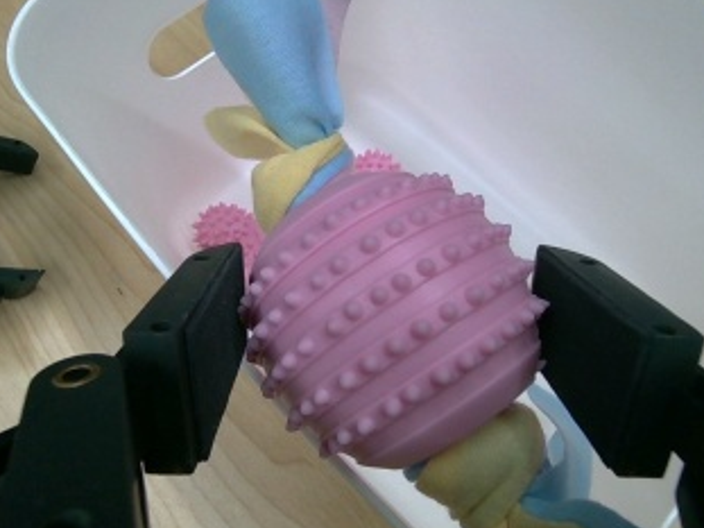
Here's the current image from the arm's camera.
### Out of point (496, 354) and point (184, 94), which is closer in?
point (496, 354)

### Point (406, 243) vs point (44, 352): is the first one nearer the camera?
yes

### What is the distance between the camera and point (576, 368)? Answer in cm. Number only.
8.3

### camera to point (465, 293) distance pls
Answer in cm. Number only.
8.0

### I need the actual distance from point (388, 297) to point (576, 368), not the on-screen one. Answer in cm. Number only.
3.5

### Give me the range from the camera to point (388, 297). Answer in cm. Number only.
8.0

